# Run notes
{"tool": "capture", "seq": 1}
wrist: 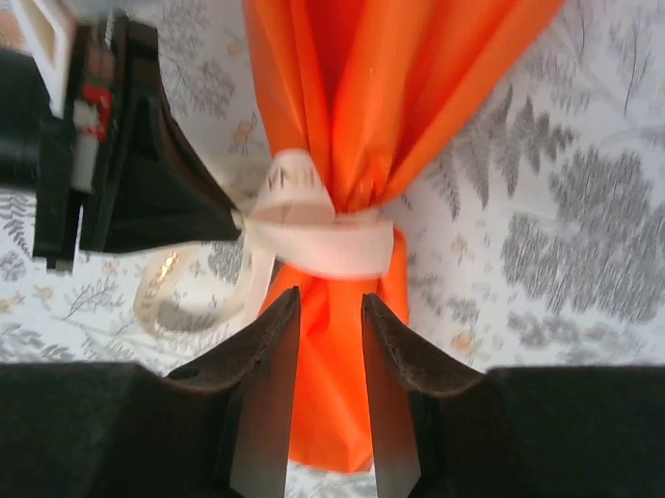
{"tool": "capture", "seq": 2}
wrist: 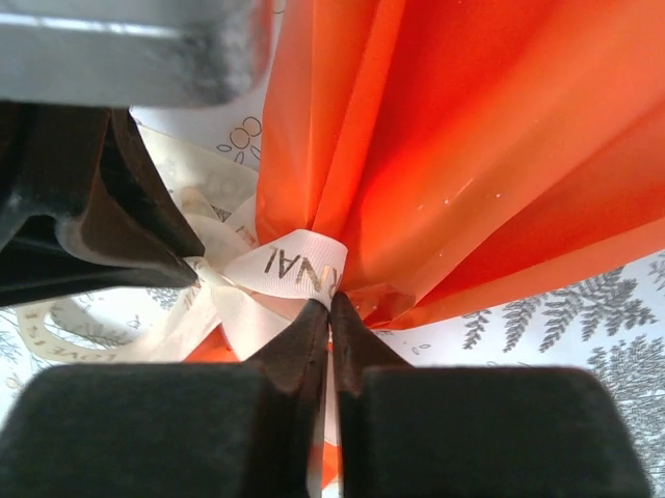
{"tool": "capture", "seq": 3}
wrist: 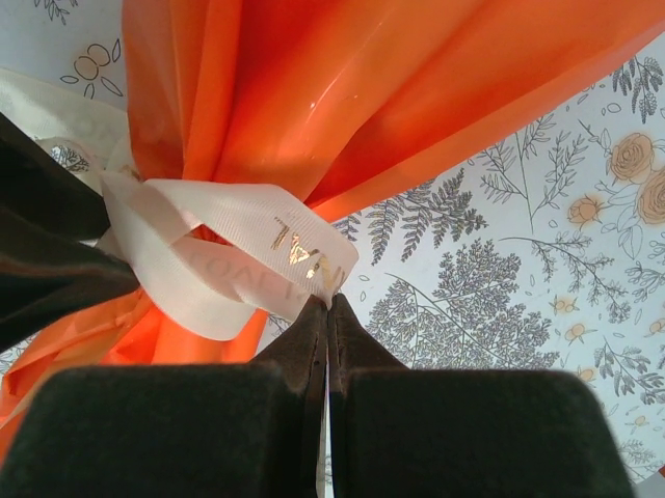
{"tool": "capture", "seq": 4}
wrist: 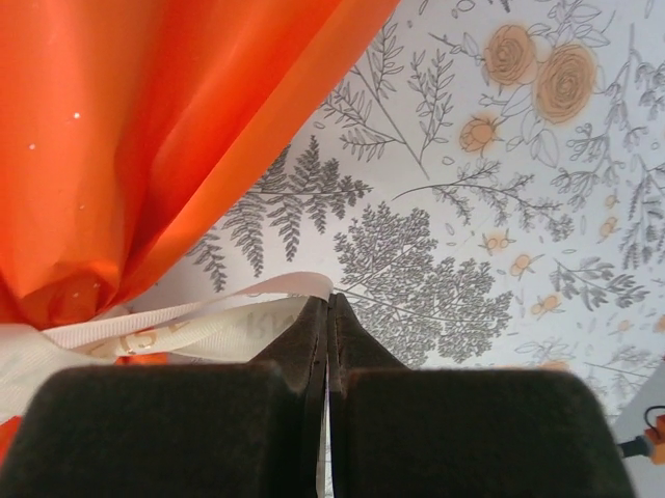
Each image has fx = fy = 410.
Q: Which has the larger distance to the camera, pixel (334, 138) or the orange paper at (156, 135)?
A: Farther: pixel (334, 138)
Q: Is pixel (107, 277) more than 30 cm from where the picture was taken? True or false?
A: false
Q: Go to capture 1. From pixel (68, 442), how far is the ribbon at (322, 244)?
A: Close to 16.9 cm.
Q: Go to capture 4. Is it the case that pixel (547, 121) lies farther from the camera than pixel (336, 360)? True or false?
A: true
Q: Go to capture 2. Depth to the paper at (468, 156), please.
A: Roughly 11.7 cm from the viewpoint.
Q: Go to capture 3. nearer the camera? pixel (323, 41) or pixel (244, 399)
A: Pixel (244, 399) is closer.
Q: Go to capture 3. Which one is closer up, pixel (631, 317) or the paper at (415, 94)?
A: The paper at (415, 94) is closest.
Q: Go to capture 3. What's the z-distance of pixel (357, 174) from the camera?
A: I'd estimate 15.4 cm.
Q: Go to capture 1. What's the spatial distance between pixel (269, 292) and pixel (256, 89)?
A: The distance is about 11.7 cm.
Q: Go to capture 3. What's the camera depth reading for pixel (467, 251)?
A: 24.5 cm.
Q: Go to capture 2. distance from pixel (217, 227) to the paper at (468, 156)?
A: Looks like 11.2 cm.
